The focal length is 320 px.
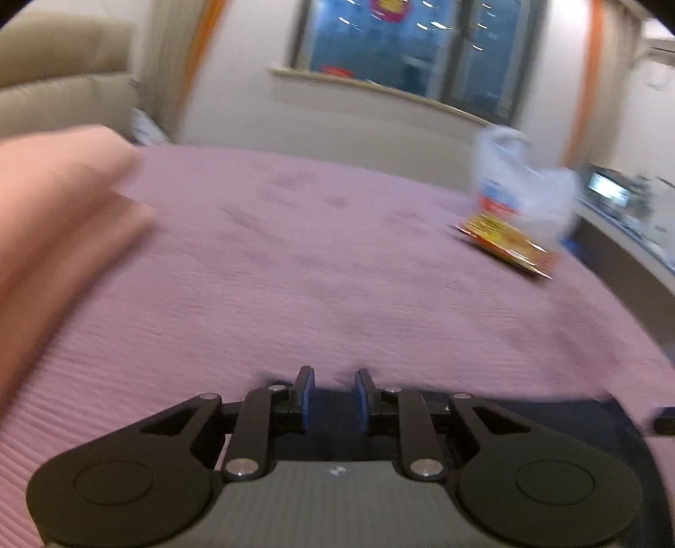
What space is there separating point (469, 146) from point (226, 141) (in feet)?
4.692

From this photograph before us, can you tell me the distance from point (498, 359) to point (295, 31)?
1.796 metres

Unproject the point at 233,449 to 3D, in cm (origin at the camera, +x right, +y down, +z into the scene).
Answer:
(-2.4, 3.6, 6.5)

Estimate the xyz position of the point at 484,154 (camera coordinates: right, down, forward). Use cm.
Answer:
(47.9, -46.2, 86.1)

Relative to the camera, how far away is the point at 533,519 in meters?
0.037

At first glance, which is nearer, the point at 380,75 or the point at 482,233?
the point at 482,233

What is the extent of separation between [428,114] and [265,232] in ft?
4.959

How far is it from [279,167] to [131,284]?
0.693m

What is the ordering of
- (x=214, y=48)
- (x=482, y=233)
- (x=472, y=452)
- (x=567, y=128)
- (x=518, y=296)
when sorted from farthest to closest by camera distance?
(x=567, y=128), (x=214, y=48), (x=482, y=233), (x=518, y=296), (x=472, y=452)

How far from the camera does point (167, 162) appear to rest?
2.681 feet

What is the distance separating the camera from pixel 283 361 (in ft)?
1.024

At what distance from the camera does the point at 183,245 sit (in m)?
0.450

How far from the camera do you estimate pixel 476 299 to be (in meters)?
0.492

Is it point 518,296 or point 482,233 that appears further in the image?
point 482,233

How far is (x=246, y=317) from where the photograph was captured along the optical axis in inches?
13.91

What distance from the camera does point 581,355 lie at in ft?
1.367

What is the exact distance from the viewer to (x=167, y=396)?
0.245 m

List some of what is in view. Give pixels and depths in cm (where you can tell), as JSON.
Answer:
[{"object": "garment", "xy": [581, 426]}, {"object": "bedspread", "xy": [295, 274], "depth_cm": 44.7}]
